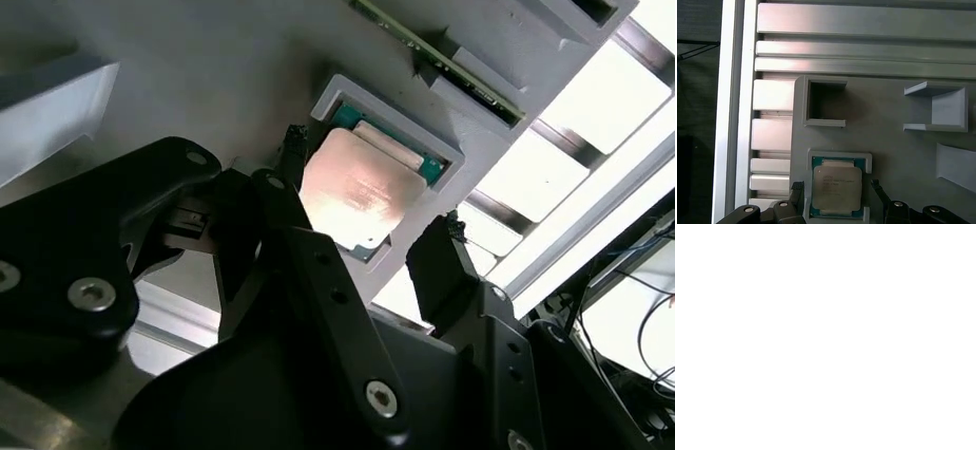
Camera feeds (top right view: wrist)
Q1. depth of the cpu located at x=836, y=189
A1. 6.3 inches.

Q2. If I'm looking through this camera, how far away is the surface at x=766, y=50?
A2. 7.4 inches.

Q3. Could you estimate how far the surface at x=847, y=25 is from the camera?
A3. 7.4 inches.

